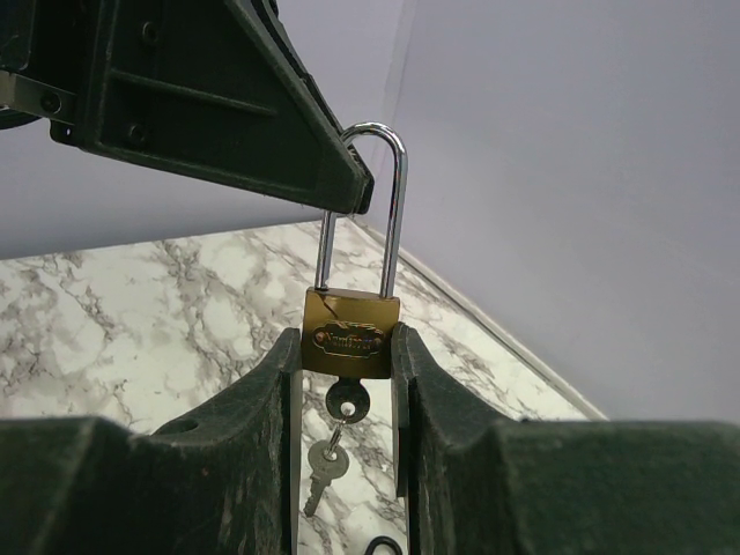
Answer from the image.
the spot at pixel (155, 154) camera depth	6in
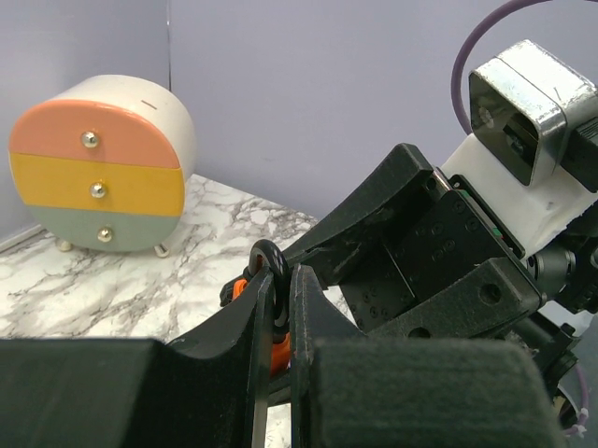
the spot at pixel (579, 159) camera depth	5in
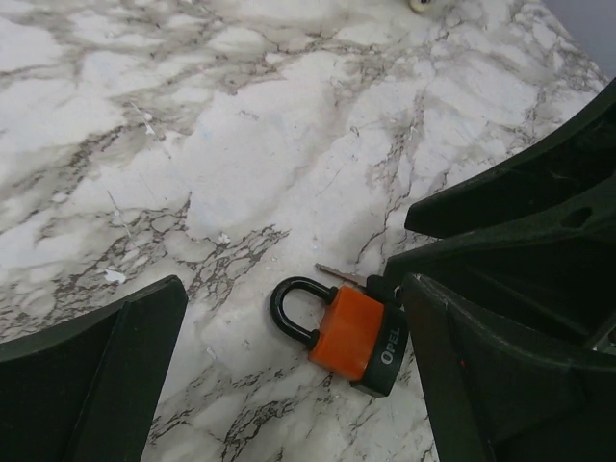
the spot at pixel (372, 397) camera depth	8in
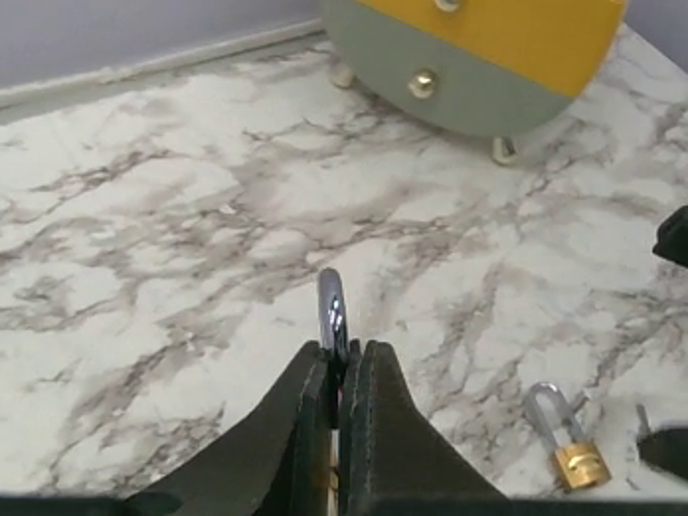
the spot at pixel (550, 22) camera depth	21in
